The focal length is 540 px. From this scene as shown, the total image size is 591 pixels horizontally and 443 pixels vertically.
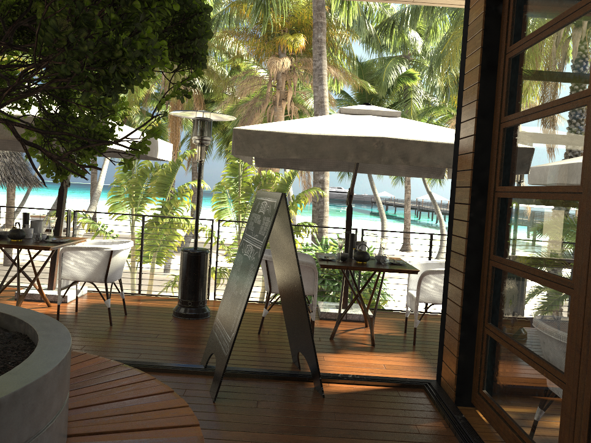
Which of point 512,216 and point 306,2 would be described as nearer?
point 512,216

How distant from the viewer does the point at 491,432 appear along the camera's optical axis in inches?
134

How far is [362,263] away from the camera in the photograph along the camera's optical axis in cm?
523

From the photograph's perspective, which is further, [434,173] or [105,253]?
[434,173]

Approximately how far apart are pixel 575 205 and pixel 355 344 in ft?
9.63

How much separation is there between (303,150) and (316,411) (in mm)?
1937

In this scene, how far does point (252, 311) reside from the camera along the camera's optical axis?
244 inches

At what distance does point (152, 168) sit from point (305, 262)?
7141 mm

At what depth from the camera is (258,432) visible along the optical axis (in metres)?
3.18

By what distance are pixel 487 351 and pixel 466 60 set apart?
6.71 feet

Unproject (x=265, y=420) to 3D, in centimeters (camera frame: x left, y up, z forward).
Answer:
(18, -122, 334)

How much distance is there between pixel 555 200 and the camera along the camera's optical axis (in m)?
2.80

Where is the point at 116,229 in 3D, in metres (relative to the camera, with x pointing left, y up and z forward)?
(13.26, -0.59, 40.24)

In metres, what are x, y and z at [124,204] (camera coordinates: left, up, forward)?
(3.75, 0.38, 11.92)

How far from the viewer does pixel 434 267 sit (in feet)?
18.7

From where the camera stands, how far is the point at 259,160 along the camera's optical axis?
21.8 ft

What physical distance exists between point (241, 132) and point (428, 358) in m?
2.57

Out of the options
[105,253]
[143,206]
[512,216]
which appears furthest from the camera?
[143,206]

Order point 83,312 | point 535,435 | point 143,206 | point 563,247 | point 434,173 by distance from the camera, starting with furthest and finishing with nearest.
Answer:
1. point 143,206
2. point 434,173
3. point 83,312
4. point 535,435
5. point 563,247

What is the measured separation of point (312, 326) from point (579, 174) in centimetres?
317

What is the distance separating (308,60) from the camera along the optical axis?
749 inches

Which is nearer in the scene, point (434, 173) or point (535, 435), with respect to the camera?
point (535, 435)

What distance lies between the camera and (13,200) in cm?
1981
